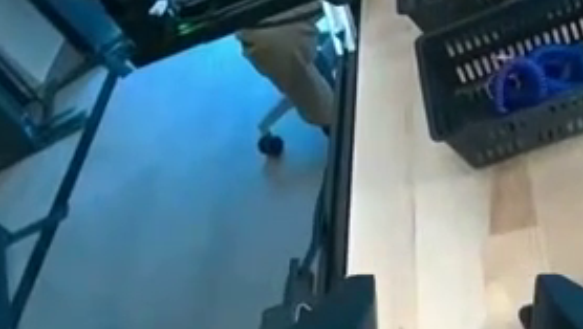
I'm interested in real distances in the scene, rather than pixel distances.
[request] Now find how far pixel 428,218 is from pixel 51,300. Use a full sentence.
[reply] The distance of pixel 51,300 from pixel 428,218 is about 189.1 cm.
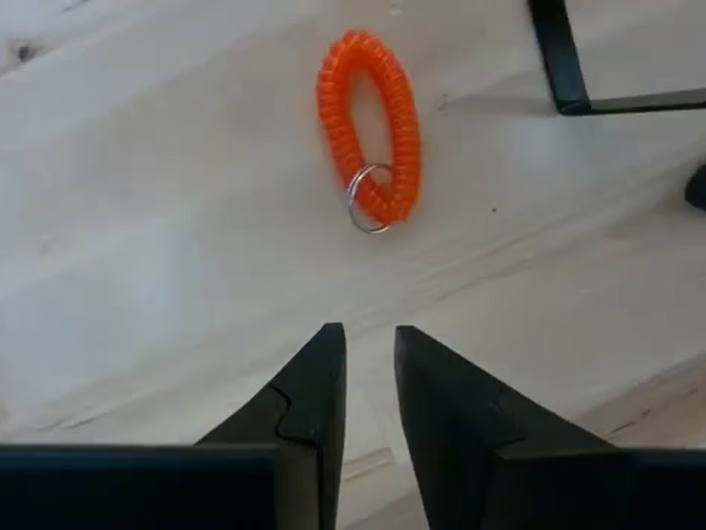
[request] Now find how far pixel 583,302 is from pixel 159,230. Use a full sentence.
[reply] The distance of pixel 159,230 from pixel 583,302 is about 16.6 cm.
